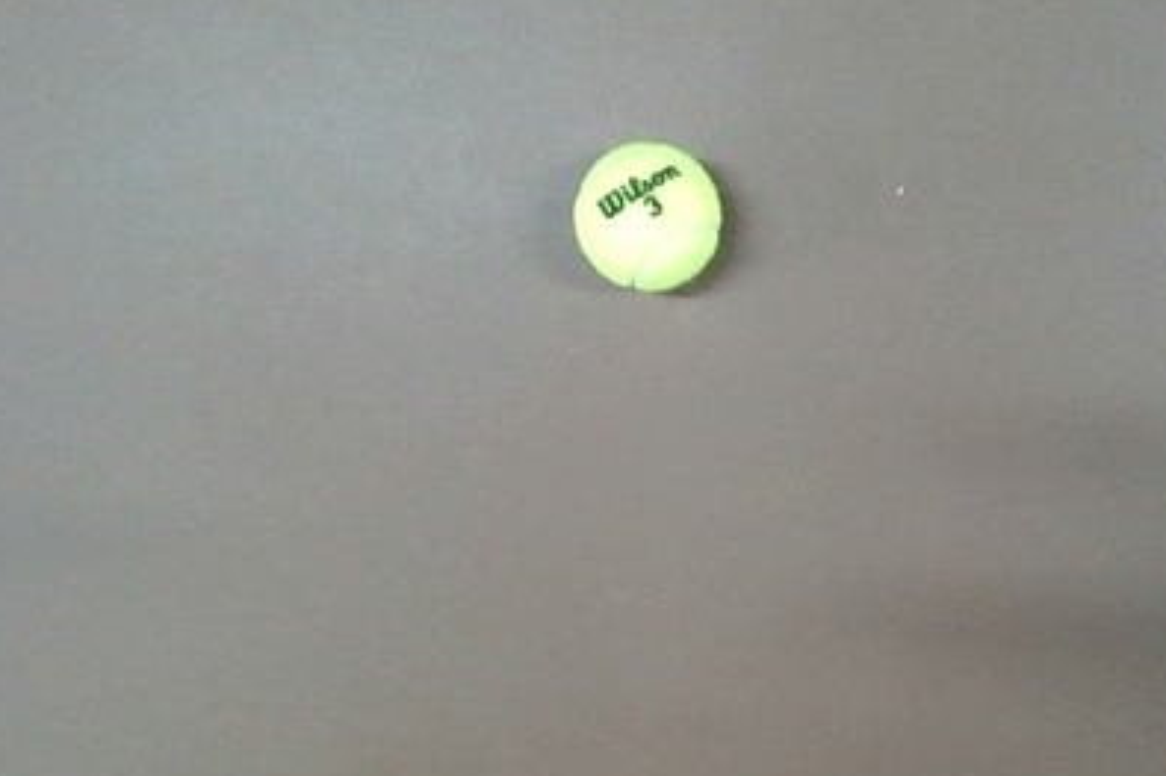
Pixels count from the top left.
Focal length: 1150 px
the ball at <650, 216> physical width: 6.8 cm
